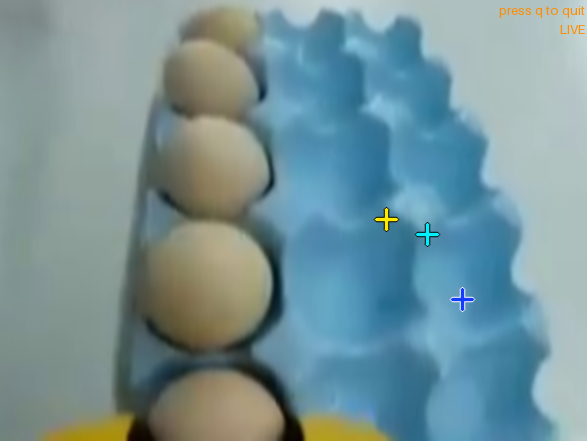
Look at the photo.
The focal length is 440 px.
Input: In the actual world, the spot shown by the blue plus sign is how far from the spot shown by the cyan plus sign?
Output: 1.2 in
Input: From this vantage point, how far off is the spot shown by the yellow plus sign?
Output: 6.0 in
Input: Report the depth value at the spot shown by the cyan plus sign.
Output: 6.0 in
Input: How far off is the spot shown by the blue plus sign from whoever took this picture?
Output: 6.0 in
